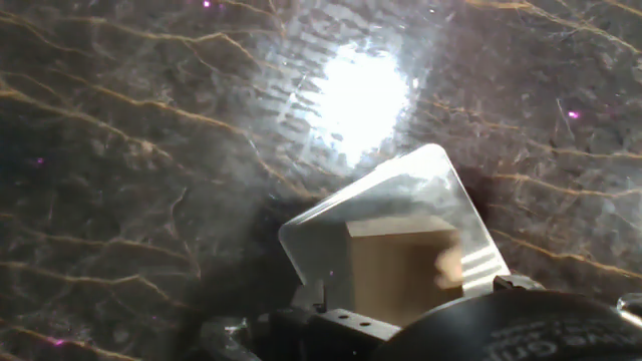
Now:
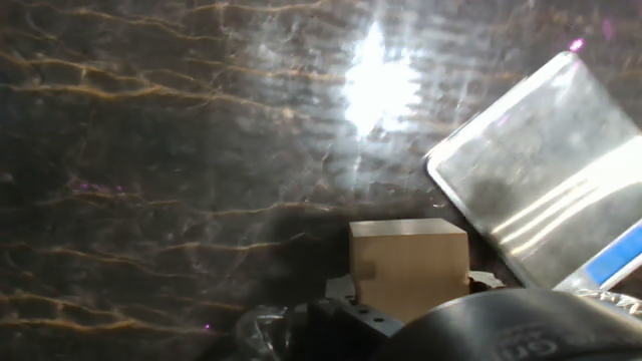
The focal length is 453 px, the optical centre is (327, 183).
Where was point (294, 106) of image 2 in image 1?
[154, 140]
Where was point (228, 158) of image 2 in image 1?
[73, 181]
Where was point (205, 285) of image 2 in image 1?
[24, 310]
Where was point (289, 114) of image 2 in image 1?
[148, 148]
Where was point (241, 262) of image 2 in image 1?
[66, 293]
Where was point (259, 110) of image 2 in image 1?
[116, 137]
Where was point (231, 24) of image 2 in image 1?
[104, 42]
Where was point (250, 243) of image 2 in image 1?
[80, 275]
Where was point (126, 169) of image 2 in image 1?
out of view
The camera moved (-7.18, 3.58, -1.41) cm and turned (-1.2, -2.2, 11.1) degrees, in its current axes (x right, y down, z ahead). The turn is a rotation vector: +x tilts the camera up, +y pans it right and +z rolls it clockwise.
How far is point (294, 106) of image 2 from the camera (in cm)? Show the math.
Same point in image 1: (154, 140)
Lens distortion: small
With the camera's turn undone = (154, 140) rotated by (1.2, 2.2, -11.1) degrees = (167, 163)
Shift in x = 167 − 294 = -127 px
Pixels from centre = 167 − 327 = -160 px
Depth = (focal length × move right − pixels from centre × move ahead) ÷ shift = (453 × (-7.18) − (-160) × (-1.41)) ÷ (-127) = (-3252.54 − 225.6) ÷ (-127) = -3478.14 ÷ (-127) = 27.4 cm
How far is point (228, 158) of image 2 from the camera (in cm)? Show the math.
Same point in image 1: (73, 181)
Lens distortion: small
With the camera's turn undone = (73, 181) rotated by (1.2, 2.2, -11.1) degrees = (99, 218)
Shift in x = 99 − 228 = -129 px
Pixels from centre = 99 − 327 = -228 px
Depth = (focal length × move right − pixels from centre × move ahead) ÷ shift = (453 × (-7.18) − (-228) × (-1.41)) ÷ (-129) = (-3252.54 − 321.48) ÷ (-129) = -3574.02 ÷ (-129) = 27.7 cm
